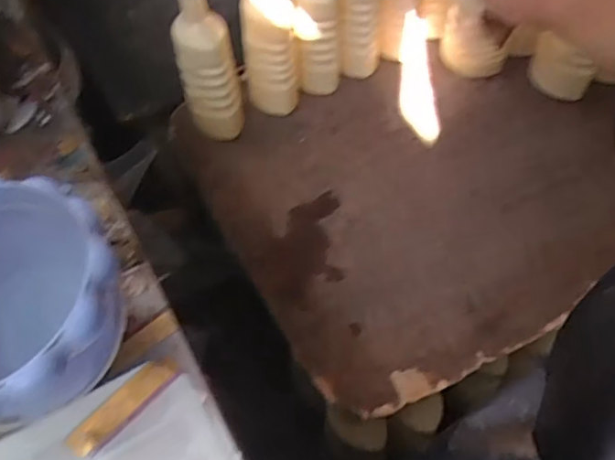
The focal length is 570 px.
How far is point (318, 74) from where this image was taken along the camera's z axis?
91.2 cm

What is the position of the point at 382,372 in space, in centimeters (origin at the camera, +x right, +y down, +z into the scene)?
(8.7, 16.7, 67.0)

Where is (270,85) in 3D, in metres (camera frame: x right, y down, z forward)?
(-0.058, -0.227, 0.880)

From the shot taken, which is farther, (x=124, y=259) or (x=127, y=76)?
(x=127, y=76)

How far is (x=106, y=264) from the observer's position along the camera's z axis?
0.338 m

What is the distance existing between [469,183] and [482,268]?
147mm

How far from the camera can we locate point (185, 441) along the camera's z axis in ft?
1.247

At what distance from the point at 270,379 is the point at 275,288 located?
154 mm

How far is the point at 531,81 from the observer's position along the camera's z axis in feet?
3.013

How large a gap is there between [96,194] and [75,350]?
21.3 cm

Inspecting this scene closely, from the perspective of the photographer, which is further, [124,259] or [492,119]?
[492,119]

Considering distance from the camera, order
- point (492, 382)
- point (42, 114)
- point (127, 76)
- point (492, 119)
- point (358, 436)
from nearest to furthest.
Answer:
point (42, 114) < point (358, 436) < point (492, 382) < point (492, 119) < point (127, 76)

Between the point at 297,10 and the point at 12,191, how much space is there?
0.540 m

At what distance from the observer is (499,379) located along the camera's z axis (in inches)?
30.95

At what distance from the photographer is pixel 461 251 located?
2.481ft

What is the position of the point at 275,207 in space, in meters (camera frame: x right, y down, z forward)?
(-0.045, -0.033, 0.801)

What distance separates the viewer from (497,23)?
65.0cm

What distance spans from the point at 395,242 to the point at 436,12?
1.429 ft

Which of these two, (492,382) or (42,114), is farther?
(492,382)

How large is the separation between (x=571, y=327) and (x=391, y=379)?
383mm

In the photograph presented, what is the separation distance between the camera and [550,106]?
0.902m

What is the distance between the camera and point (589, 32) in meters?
0.481

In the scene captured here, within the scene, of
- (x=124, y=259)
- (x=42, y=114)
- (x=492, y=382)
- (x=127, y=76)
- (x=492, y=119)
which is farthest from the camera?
(x=127, y=76)
